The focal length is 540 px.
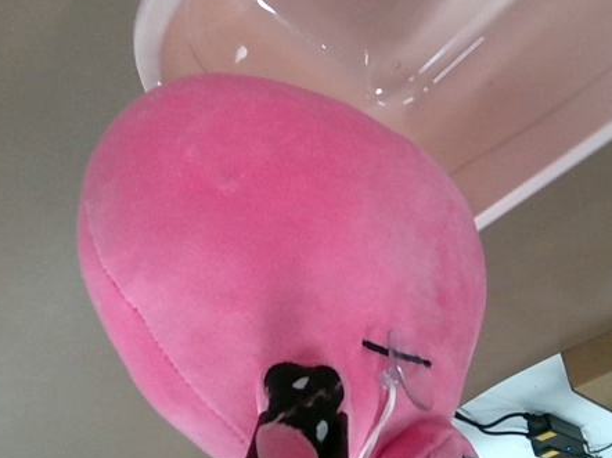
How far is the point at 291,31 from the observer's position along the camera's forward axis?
386 mm

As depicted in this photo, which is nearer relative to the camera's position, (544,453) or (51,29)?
(51,29)

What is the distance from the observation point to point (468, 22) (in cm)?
38.5

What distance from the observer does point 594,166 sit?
48.6 cm

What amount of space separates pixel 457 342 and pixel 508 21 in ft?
0.936

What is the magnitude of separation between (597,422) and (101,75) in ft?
3.128

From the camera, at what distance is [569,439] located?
0.919 metres

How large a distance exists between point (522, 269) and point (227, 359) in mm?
503

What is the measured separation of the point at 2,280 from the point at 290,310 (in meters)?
0.546

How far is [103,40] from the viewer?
1.325 feet

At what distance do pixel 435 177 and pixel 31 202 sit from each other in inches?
16.78

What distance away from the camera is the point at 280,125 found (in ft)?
0.664

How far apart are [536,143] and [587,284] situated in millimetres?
353

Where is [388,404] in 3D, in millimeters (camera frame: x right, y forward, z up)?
(25, 159, -53)

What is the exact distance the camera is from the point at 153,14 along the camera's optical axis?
249 millimetres

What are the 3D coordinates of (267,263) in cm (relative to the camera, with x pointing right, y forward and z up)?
(-1.2, 17.3, -1.1)

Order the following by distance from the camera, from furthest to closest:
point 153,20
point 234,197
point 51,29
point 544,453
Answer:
1. point 544,453
2. point 51,29
3. point 153,20
4. point 234,197

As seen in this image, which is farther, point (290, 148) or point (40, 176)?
point (40, 176)

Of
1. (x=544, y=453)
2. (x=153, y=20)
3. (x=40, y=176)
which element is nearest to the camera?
(x=153, y=20)

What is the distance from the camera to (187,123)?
20.2 centimetres

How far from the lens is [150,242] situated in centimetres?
18.1

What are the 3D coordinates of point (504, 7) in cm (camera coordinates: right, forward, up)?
(14.1, 37.6, 15.8)

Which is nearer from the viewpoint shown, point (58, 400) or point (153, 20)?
point (153, 20)
